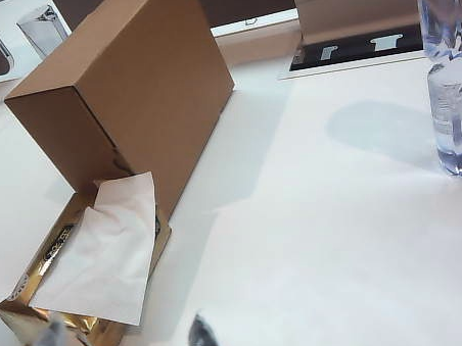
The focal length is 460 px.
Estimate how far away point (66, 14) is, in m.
0.822
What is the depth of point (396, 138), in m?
0.427
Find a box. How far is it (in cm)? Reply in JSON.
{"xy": [129, 95], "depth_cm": 42.0}
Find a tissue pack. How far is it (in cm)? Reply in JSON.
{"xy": [88, 279], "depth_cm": 36.7}
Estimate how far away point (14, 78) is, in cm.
103.5
